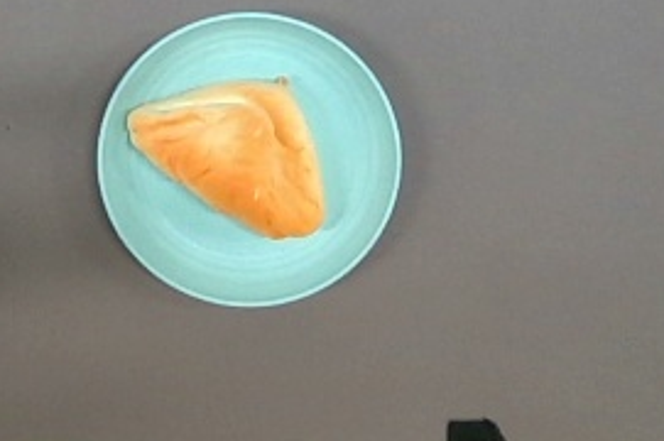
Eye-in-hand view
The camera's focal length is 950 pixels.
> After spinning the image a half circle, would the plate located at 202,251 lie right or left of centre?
right
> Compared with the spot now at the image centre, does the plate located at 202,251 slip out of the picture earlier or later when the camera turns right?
earlier
